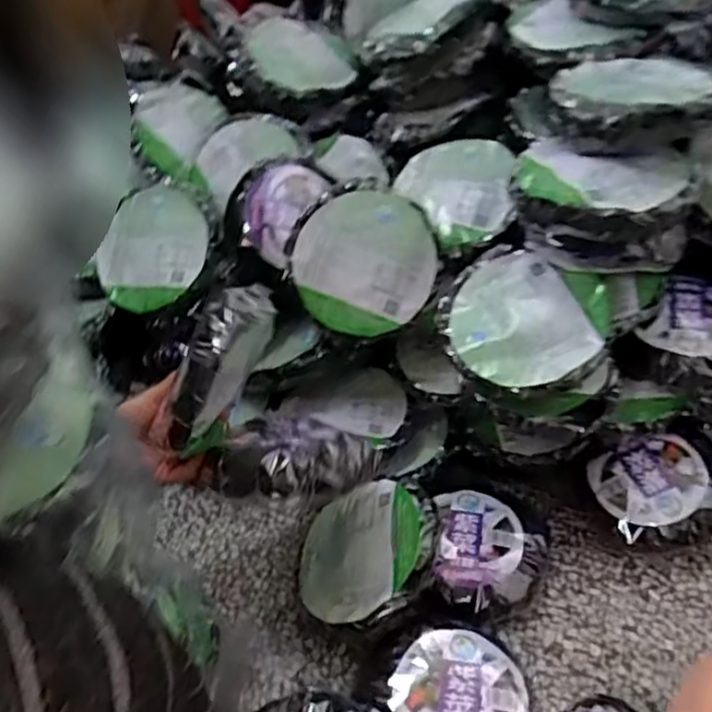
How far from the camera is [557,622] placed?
2.372ft

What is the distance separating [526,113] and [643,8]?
15.4cm

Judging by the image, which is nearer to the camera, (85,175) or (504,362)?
(504,362)

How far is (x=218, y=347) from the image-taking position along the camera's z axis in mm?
575

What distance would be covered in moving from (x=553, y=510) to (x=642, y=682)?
195 millimetres

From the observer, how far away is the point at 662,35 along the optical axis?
770mm

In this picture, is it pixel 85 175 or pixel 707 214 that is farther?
pixel 85 175

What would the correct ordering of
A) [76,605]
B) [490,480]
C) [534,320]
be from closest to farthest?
[76,605], [534,320], [490,480]

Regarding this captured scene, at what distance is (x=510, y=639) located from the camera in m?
0.707

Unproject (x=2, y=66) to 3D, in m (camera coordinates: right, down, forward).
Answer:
(-0.395, -0.323, 0.794)

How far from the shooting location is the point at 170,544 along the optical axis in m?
0.816

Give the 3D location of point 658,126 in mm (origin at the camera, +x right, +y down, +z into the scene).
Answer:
(260, -198, 613)

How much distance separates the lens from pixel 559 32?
28.94 inches

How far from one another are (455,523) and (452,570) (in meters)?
0.056

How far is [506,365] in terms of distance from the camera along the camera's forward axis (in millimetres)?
678

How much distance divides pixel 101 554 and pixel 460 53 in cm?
63.2

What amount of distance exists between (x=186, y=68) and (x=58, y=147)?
0.287 metres

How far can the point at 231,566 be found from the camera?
0.794 m

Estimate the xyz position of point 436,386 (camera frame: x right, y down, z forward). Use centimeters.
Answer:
(8.8, 3.4, 77.3)

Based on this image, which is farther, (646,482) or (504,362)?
(646,482)

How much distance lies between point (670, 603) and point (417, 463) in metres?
0.295

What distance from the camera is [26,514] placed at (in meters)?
0.356

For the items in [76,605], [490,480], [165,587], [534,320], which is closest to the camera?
[76,605]
